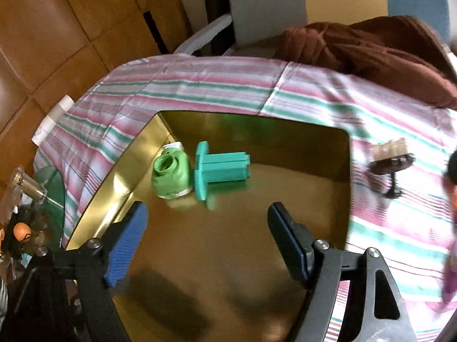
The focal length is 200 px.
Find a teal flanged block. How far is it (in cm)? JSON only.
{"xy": [212, 167], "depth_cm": 21.5}
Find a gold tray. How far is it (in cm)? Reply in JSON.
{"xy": [207, 275], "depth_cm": 17.5}
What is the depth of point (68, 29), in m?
0.595
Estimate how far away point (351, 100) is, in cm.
24.7
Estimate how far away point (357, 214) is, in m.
0.158
